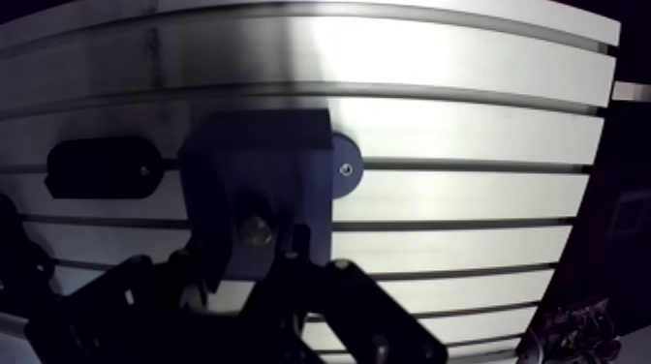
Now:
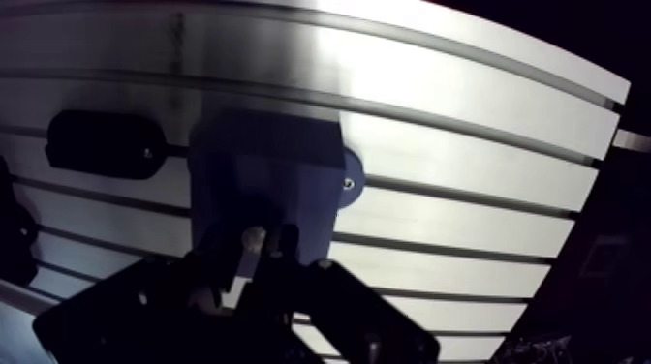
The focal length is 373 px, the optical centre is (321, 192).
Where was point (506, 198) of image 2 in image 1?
[513, 162]
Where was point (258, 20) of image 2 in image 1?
[229, 21]
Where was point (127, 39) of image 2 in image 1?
[107, 62]
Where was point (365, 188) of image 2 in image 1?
[365, 172]
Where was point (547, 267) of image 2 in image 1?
[569, 227]
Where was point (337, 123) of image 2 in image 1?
[325, 109]
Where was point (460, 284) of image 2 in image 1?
[481, 257]
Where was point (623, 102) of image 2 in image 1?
[616, 43]
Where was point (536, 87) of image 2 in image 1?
[523, 42]
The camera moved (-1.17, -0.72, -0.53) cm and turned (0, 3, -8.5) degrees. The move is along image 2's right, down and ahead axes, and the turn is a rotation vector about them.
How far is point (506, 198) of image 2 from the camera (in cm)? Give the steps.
Same point in image 1: (513, 162)
Lens distortion: too large to triangulate
Depth by eye: about 26.7 cm
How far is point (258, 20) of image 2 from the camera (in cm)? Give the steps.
Same point in image 1: (229, 21)
Lens distortion: too large to triangulate
Depth by eye: about 20.2 cm
